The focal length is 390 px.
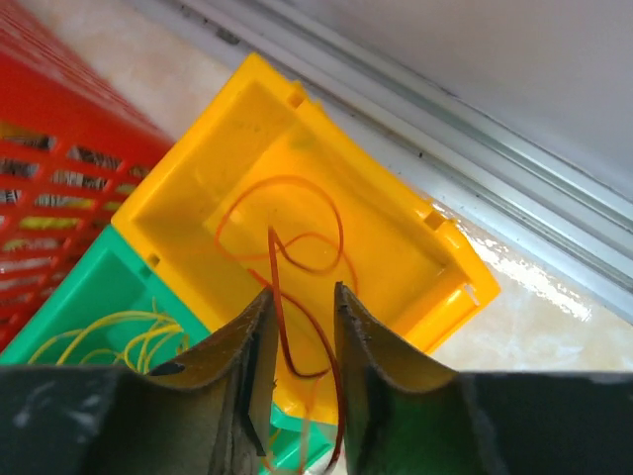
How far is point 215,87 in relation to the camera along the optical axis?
0.930 feet

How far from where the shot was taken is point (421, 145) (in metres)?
0.25

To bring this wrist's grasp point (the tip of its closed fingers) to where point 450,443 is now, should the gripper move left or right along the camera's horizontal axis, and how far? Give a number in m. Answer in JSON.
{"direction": "right", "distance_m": 0.017}

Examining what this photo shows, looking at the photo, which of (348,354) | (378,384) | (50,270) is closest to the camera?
(378,384)

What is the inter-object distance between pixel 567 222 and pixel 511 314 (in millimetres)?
65

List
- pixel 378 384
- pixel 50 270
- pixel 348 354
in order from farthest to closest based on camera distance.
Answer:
pixel 50 270, pixel 348 354, pixel 378 384

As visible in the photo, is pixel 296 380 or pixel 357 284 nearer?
pixel 296 380

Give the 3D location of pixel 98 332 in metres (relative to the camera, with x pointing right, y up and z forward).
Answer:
(-0.158, -0.066, 0.278)

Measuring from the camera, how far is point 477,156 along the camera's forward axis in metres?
0.25

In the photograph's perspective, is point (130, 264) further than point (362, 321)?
Yes

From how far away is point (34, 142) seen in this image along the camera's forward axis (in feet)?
0.53

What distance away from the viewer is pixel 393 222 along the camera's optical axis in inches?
9.74

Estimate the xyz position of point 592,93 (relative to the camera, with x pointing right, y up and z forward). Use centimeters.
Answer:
(12.9, 6.8, 17.8)

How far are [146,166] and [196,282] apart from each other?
0.270 feet

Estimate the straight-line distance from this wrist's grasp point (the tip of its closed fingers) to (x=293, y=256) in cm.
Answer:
12.1

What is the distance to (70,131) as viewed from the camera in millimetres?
169

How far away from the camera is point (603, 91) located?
17.2 cm

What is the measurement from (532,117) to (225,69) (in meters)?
0.21

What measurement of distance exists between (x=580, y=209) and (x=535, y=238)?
0.03 m

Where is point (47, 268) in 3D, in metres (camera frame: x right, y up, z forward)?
(-0.157, -0.016, 0.225)

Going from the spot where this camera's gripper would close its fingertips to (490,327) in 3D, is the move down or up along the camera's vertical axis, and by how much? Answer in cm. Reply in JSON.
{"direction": "down", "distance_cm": 3.5}

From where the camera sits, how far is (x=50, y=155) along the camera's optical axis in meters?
0.17

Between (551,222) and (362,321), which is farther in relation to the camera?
(551,222)

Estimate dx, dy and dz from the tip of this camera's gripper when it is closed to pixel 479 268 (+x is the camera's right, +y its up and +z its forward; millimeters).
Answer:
(84, 6, 42)

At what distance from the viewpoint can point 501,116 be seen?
23.5cm

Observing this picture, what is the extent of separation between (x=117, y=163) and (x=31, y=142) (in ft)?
0.18

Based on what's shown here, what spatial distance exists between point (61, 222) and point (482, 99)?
251 mm
